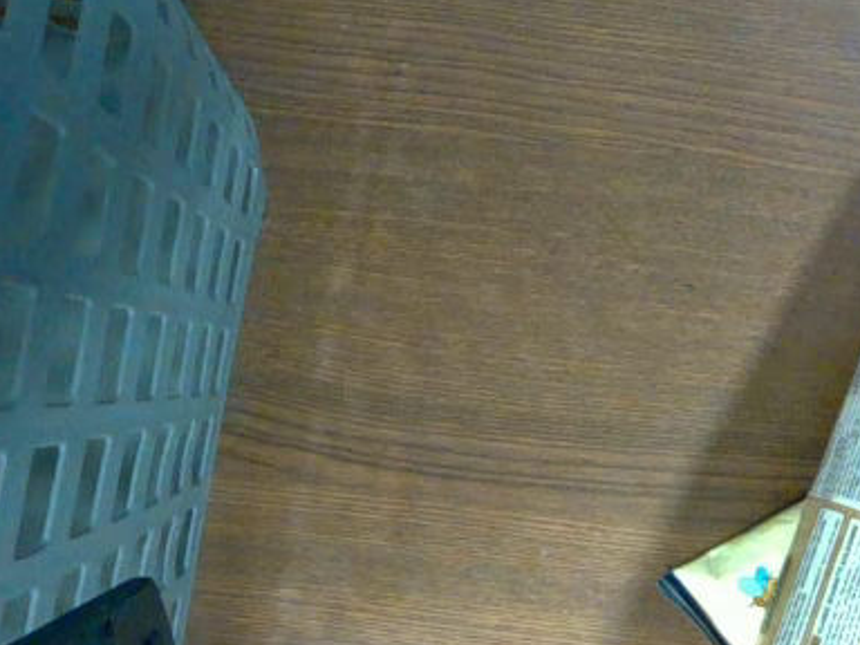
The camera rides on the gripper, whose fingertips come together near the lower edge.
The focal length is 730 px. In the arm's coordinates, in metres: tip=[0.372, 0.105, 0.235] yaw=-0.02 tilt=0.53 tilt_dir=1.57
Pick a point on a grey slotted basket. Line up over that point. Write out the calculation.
Grey slotted basket: pixel (41, 191)
Spot straight below the gripper: (538, 468)
Error right in the image ≈ -0.122 m
Error up in the image ≈ 0.081 m
Image right, in the arm's axes = (cos(yaw), sin(yaw)) = (cos(-0.02), sin(-0.02)) = (1.000, -0.020)
Image up, in the arm's axes = (-sin(yaw), cos(yaw)) = (0.020, 1.000)
Move = error right × image right + error up × image up = -0.122 × (1.000, -0.020) + 0.081 × (0.020, 1.000) = (-0.120, 0.083) m
Target = tip + move = (0.372, 0.105) + (-0.120, 0.083) = (0.252, 0.188) m
Length of the move = √((-0.120)² + 0.083²) = 0.146 m
Lined up before moving (within 0.02 m)? 0.146 ≥ 0.02, so no
